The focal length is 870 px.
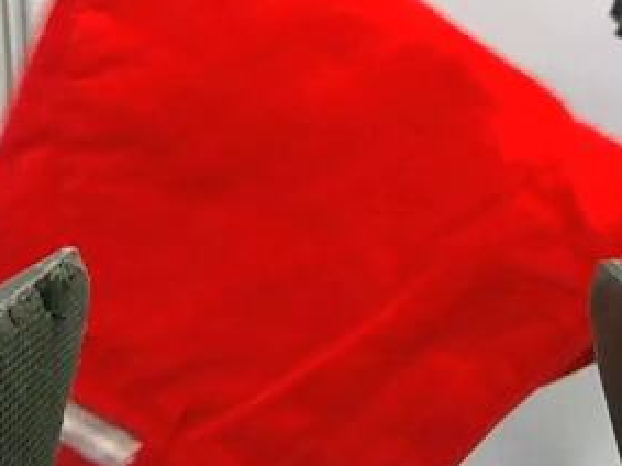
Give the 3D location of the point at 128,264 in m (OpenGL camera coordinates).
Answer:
(-0.071, -0.012, -0.343)

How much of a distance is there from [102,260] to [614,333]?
9.67 inches

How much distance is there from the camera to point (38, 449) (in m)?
0.129

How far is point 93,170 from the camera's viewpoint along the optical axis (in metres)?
0.339

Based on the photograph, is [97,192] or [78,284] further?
[97,192]

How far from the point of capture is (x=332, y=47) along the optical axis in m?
0.317

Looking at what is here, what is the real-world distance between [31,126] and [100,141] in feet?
0.091

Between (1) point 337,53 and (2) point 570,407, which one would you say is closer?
(1) point 337,53

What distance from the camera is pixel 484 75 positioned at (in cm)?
30.5

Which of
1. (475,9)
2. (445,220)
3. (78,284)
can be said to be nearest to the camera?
(78,284)

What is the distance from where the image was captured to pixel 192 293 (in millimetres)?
340

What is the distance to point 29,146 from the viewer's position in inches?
13.39

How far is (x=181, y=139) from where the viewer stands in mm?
333

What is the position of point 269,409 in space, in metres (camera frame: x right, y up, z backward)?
(-0.015, -0.066, -0.333)

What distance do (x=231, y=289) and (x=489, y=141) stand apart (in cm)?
11.3

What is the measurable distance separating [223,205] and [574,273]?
5.26 inches

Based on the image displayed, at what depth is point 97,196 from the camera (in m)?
0.340

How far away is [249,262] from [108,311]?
0.192 ft

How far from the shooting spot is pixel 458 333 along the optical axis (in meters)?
0.314

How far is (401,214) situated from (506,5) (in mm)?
605

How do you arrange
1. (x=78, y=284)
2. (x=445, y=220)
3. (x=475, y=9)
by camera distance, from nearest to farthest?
1. (x=78, y=284)
2. (x=445, y=220)
3. (x=475, y=9)

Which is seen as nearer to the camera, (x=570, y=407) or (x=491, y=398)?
(x=491, y=398)

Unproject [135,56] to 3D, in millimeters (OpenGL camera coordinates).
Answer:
(-67, 68, -331)
